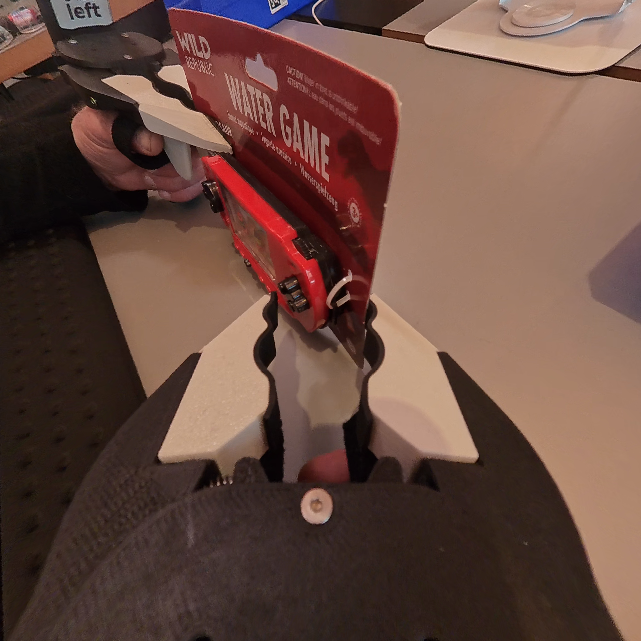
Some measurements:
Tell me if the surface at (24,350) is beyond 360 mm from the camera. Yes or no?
No.
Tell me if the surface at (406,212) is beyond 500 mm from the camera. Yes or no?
No.
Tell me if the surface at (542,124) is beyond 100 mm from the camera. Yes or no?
Yes.
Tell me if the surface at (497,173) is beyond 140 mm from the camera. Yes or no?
Yes.
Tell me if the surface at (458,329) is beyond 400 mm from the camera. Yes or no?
No.
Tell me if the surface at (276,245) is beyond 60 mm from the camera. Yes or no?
Yes.
